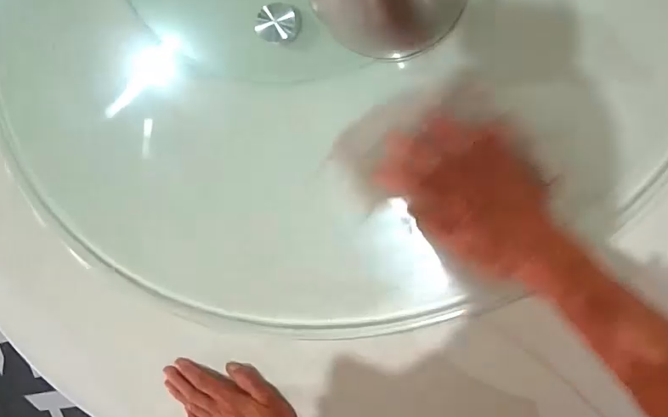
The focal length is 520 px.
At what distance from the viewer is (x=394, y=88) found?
49.0 cm

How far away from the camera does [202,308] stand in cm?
59.4

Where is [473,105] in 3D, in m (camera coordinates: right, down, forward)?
(0.124, -0.094, 0.454)

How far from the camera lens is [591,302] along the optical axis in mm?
372

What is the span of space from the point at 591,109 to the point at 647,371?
10.90 inches

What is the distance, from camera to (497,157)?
438 mm

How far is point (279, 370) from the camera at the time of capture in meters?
0.583

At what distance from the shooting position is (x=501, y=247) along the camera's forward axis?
1.407ft

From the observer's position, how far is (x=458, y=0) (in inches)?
16.98

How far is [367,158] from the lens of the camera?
19.59 inches

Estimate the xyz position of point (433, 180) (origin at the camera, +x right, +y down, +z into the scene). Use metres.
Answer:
(0.090, -0.026, 0.467)

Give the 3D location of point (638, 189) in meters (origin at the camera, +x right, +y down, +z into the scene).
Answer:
(0.314, -0.021, 0.476)

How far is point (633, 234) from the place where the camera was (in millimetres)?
487
